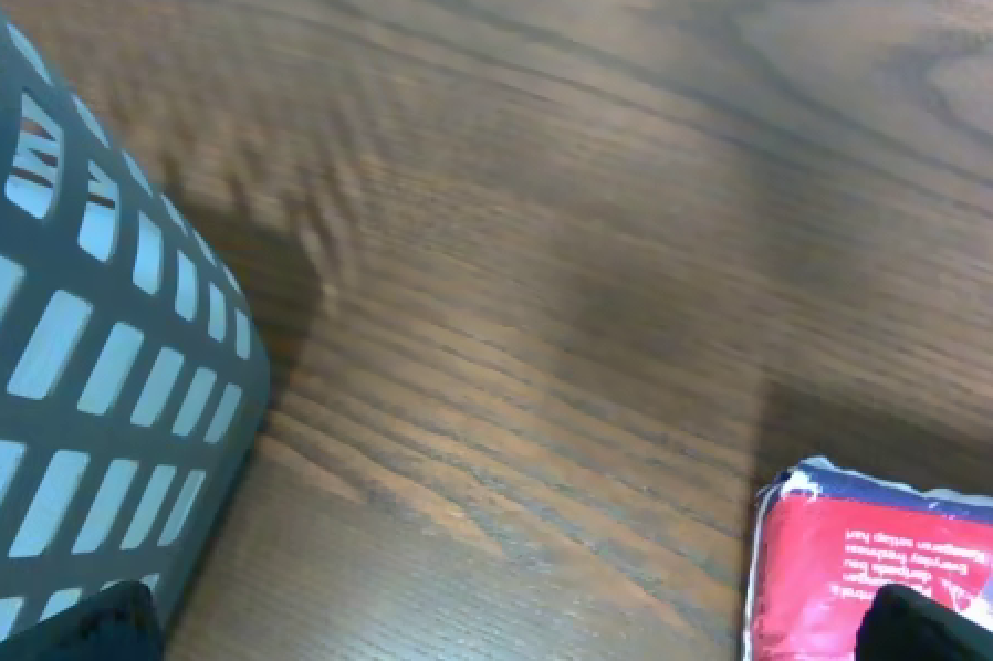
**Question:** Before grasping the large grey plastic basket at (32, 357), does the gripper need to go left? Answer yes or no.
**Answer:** yes

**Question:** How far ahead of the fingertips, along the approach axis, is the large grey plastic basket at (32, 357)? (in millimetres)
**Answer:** 65 millimetres along the approach axis.

